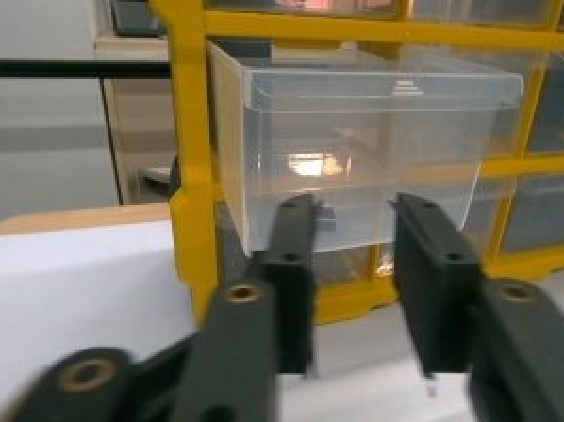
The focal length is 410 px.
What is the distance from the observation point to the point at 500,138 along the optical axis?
0.993 ft

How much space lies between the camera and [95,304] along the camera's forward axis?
334 millimetres

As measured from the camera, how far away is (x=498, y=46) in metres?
0.262

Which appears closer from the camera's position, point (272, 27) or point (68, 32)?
point (272, 27)

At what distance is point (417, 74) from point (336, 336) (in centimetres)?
21.0

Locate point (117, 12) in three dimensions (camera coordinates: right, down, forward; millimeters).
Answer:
(-661, -806, 1692)

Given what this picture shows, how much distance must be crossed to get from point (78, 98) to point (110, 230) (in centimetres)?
103.5

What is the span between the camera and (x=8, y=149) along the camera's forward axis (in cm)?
129.8

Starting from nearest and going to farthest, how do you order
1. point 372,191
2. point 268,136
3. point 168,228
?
point 268,136
point 372,191
point 168,228

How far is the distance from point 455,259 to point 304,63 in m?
0.189

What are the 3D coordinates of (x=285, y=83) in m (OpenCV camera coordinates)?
(0.001, -0.042, 0.134)

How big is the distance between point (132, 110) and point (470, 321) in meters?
1.440

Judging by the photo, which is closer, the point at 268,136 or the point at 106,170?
the point at 268,136

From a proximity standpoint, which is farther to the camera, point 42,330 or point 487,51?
point 42,330

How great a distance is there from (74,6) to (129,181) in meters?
0.552

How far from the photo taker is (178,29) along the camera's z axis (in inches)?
8.07

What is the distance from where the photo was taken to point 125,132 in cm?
139.5

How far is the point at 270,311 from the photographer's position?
6.6cm

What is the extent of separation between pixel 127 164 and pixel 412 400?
4.476ft

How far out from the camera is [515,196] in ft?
1.087

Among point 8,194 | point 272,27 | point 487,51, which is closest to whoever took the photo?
point 272,27

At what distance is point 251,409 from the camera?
48 mm

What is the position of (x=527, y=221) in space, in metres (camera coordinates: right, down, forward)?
(0.220, 0.009, 0.351)
